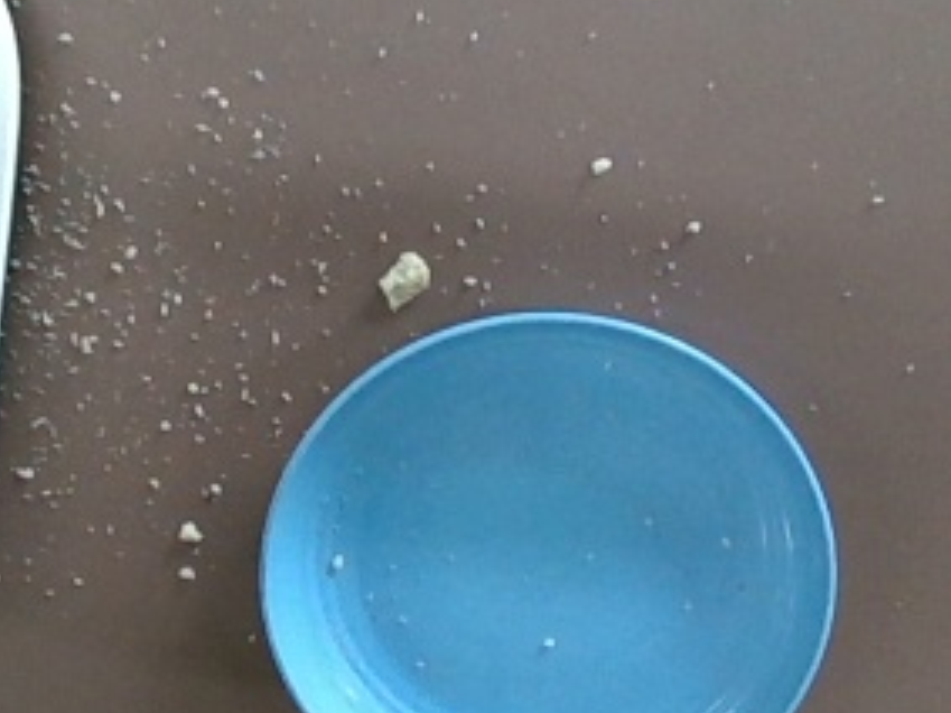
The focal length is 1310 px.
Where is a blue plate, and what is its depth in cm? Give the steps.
Position in the image: (549, 556)
Opposite edges: (263, 575), (835, 575)
Size in pixels = 835 − 263 = 572 px
Real size ≈ 19.5 cm
Distance from the camera = focal length × real size ÷ size in pixels = 1310 × 19.5 ÷ 572 = 44.7 cm
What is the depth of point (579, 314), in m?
0.439
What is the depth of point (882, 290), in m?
0.435
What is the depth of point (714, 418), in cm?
43.3
